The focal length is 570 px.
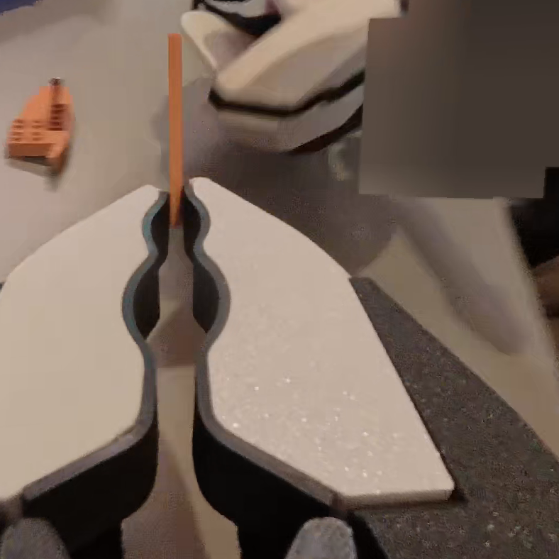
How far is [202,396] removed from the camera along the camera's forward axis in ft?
0.250

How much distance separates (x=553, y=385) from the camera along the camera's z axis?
28.0 centimetres

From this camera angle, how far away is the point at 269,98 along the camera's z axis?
0.146 metres

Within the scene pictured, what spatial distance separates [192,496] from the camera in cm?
18.5

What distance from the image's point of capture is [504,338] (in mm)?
285
